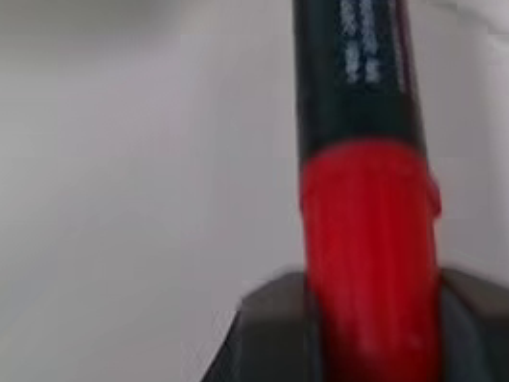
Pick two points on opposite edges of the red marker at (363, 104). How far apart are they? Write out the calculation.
Physical size ≈ 1.7 cm
Opposite edges: (297, 110), (416, 100)
Size in pixels = sqrt((416 - 297)^2 + (110 - 100)^2) = 119 px
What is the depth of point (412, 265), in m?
0.091
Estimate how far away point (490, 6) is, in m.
0.210
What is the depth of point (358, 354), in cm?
8.6
